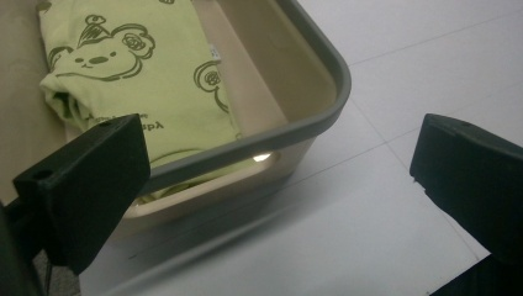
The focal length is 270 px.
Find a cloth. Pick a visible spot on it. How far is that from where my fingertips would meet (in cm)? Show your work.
Where the fingertips would meet: pixel (273, 136), depth ≈ 10.8 cm
Cloth: pixel (131, 62), depth ≈ 21.0 cm
Ahead = object depth - fingertip depth = 21.0 - 10.8 = 10.2 cm
Right of the fingertips ≈ -10.7 cm
Down from the fingertips ≈ -6.3 cm
Distance = sqrt(ahead^2 + right^2 + down^2) = sqrt(10.2^2 + (-10.7)^2 + (-6.3)^2) = 16.1 cm
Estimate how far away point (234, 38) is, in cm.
28.3
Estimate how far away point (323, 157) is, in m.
0.224
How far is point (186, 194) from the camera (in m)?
0.147
